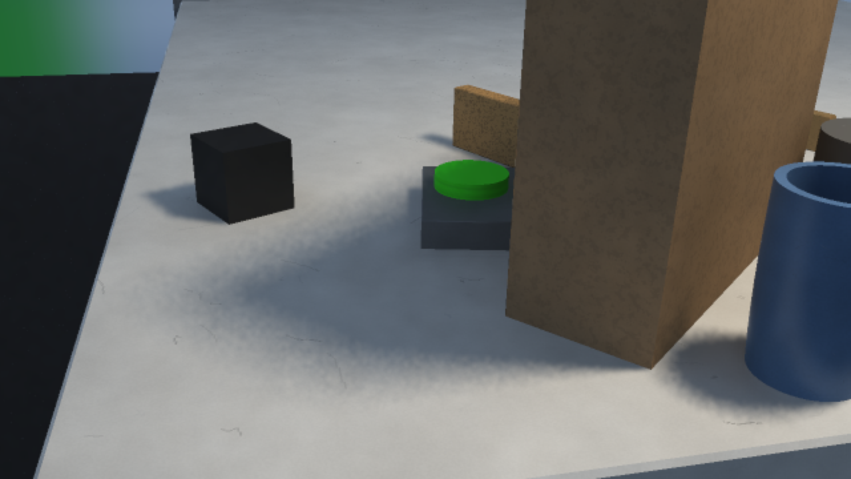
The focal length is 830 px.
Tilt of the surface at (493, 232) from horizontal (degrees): 90
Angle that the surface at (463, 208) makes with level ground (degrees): 0
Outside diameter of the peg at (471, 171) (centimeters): 3.9
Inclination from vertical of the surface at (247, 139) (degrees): 90
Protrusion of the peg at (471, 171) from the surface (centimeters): 0.8
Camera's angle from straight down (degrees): 66
